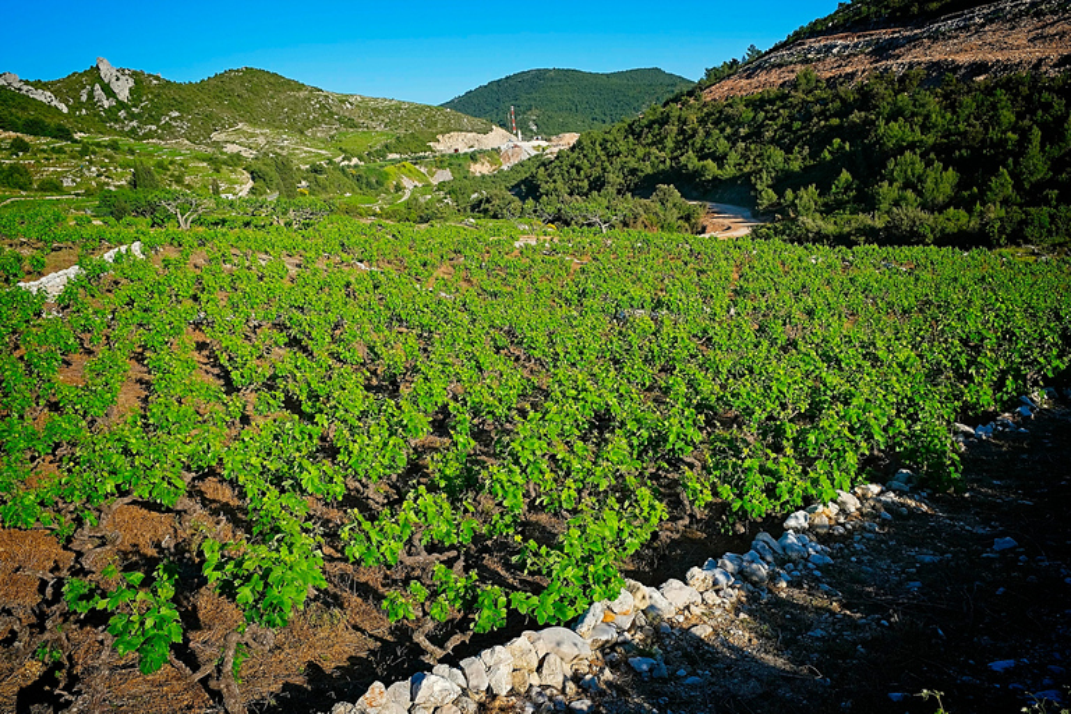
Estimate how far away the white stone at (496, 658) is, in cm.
571.1
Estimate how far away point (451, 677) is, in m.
5.547
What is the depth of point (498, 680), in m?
5.555
